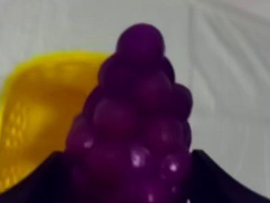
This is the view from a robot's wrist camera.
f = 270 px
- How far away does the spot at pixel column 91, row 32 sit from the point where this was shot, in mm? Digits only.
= 347
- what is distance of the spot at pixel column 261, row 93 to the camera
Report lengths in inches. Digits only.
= 16.6
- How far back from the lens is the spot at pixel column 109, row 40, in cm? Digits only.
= 35.4
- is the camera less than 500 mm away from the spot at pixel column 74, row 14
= Yes.
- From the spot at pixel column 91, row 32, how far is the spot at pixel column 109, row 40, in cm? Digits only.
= 2.6
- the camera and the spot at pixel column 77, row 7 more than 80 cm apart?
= No.
